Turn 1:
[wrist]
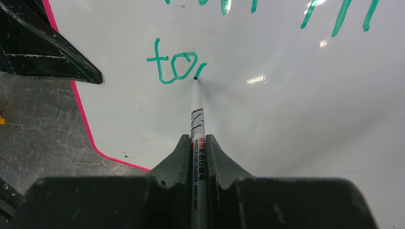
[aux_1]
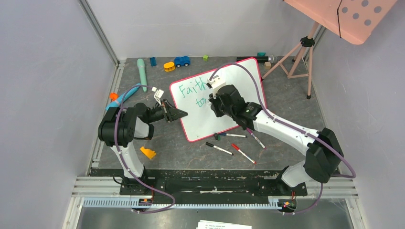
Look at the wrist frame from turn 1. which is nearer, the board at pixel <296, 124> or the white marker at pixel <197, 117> the white marker
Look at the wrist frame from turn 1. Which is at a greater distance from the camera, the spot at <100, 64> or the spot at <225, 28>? the spot at <100, 64>
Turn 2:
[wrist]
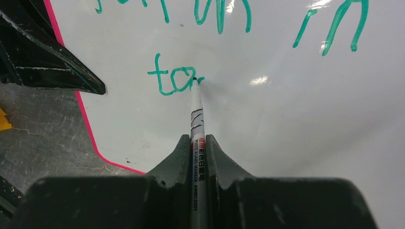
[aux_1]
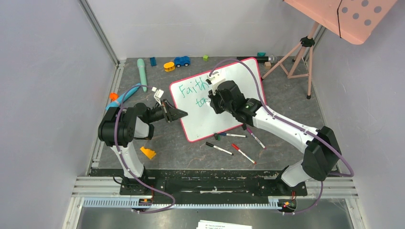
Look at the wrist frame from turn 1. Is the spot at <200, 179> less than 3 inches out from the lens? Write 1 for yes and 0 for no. 0
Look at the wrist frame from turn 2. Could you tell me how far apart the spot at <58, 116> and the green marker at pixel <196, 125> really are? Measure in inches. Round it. ~12 inches
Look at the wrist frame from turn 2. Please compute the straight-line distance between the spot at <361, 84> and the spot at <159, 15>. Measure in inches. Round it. ~6 inches
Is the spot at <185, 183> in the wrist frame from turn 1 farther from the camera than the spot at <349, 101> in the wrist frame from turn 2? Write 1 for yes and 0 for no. 0
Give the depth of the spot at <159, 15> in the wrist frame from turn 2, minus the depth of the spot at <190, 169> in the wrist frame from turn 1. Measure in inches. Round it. 2 inches
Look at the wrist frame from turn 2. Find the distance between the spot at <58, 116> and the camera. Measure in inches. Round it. ~13 inches
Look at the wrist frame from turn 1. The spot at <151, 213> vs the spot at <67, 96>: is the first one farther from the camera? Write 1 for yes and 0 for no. 0
